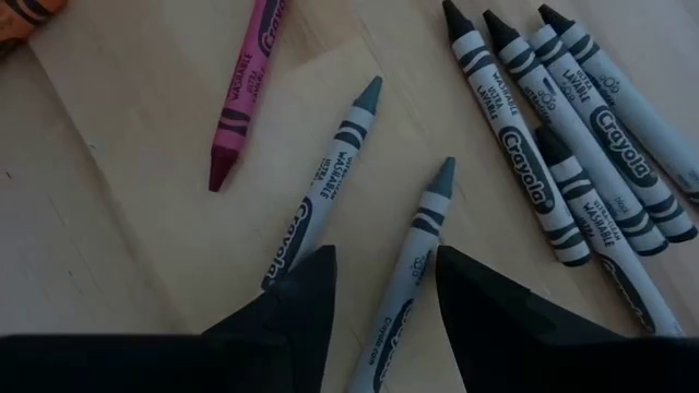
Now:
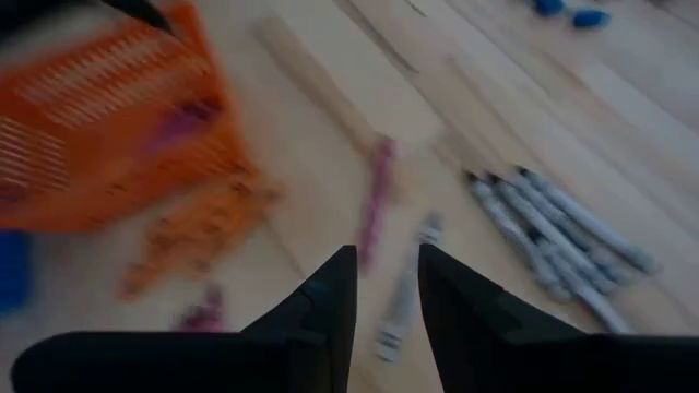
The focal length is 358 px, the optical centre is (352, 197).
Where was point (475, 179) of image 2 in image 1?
[461, 22]
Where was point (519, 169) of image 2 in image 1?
[542, 11]
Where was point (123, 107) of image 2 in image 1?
out of view
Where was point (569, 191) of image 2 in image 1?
[621, 66]
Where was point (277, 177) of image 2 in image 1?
out of view
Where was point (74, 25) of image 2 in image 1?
out of view
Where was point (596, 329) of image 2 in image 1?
[614, 307]
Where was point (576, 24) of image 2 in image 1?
out of view
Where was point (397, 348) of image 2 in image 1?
hidden
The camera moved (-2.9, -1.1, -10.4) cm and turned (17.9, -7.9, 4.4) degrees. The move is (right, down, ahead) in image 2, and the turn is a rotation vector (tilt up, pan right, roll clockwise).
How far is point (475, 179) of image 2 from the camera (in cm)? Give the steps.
Same point in image 1: (461, 22)
Lens distortion: small
Corrected for the turn = (461, 22) rotated by (-17.9, 7.9, -4.4) degrees = (495, 132)
Shift in y = 132 − 179 = -47 px
Pixels from centre = 132 − 197 = -65 px
Depth = (focal length × move down − pixels from centre × move ahead) ÷ shift = (358 × (-1.1) − (-65) × (-10.4)) ÷ (-47) = (-393.8 − 676) ÷ (-47) = -1069.8 ÷ (-47) = 22.8 cm
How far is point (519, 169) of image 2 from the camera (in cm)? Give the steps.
Same point in image 1: (542, 11)
Lens distortion: small
Corrected for the turn = (542, 11) rotated by (-17.9, 7.9, -4.4) degrees = (574, 113)
Shift in y = 113 − 169 = -56 px
Pixels from centre = 113 − 197 = -84 px
Depth = (focal length × move down − pixels from centre × move ahead) ÷ shift = (358 × (-1.1) − (-84) × (-10.4)) ÷ (-56) = (-393.8 − 873.6) ÷ (-56) = -1267.4 ÷ (-56) = 22.6 cm
